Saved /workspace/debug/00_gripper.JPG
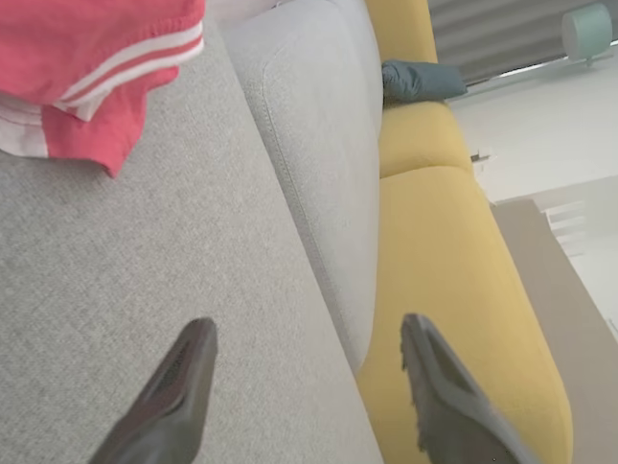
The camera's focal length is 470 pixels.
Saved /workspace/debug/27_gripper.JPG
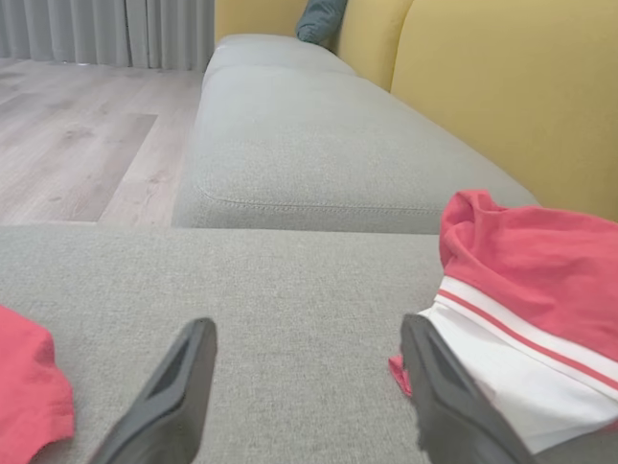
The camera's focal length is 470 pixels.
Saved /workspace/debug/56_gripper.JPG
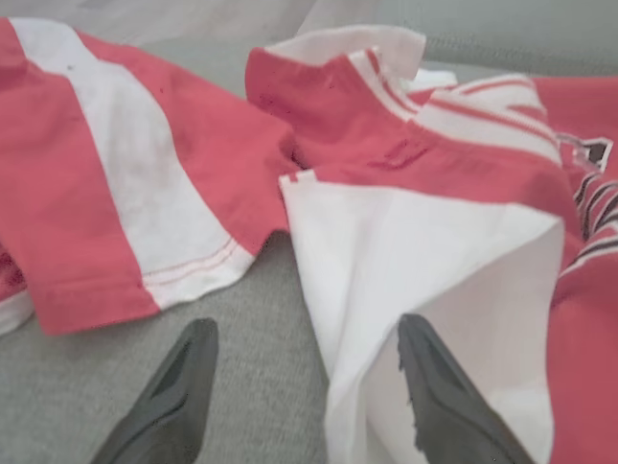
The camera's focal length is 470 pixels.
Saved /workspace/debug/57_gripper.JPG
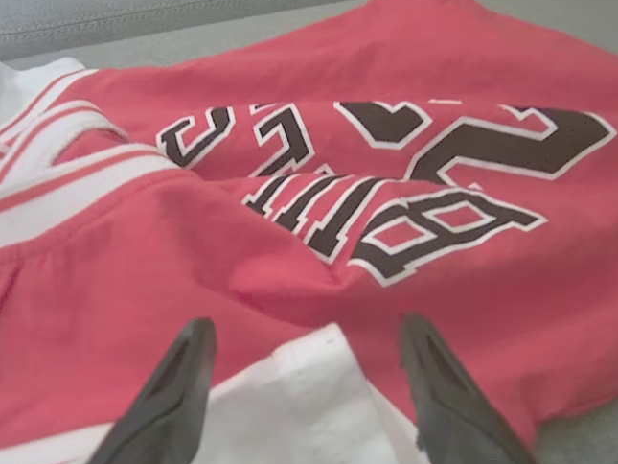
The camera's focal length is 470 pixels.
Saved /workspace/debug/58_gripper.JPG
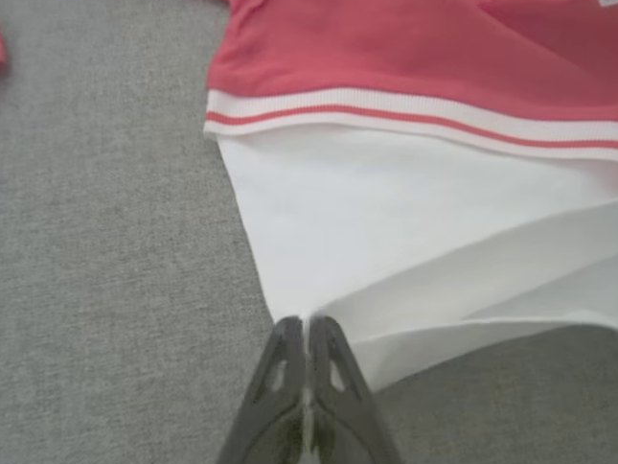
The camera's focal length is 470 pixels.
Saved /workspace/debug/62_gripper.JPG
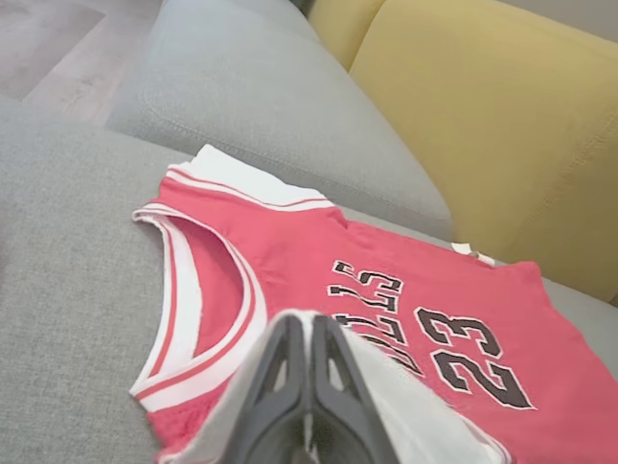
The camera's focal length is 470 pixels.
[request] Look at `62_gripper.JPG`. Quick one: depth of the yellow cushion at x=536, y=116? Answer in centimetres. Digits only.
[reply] 78.4
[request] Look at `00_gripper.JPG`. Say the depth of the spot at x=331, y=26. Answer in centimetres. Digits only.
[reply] 121.2
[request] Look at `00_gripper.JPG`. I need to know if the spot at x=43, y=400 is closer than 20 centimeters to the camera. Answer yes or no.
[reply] Yes
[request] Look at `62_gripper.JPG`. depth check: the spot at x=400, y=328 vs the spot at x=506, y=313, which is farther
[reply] spot at x=506, y=313
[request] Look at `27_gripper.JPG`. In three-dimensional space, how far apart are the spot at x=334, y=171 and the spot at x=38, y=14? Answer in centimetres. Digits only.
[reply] 352.3
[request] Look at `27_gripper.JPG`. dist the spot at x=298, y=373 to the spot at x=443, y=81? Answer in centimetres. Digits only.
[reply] 111.9
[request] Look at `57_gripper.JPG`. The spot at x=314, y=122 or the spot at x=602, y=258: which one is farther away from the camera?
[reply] spot at x=314, y=122
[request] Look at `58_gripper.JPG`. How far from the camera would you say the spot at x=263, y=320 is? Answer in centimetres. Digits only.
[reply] 13.3
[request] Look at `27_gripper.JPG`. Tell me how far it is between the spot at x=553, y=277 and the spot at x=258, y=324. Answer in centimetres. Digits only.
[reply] 17.9
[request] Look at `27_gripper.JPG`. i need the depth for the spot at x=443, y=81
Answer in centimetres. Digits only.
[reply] 123.0
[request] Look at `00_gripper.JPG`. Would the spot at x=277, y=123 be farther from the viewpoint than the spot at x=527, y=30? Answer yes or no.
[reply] No
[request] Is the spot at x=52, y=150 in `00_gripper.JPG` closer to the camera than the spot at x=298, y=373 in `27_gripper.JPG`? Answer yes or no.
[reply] Yes
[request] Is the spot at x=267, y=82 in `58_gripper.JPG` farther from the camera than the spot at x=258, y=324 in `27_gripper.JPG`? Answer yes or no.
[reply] No
